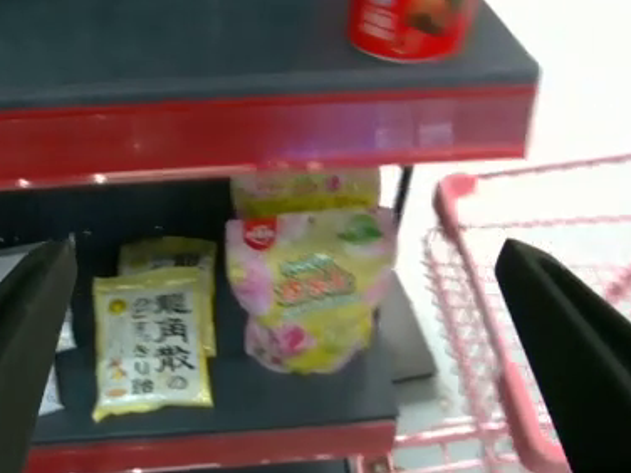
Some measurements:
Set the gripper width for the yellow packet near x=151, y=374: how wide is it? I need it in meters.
0.128 m
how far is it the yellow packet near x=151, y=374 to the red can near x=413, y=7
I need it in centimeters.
49.6 cm
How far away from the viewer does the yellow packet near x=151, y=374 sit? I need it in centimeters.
65.7 cm
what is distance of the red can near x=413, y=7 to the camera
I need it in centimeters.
28.6 cm
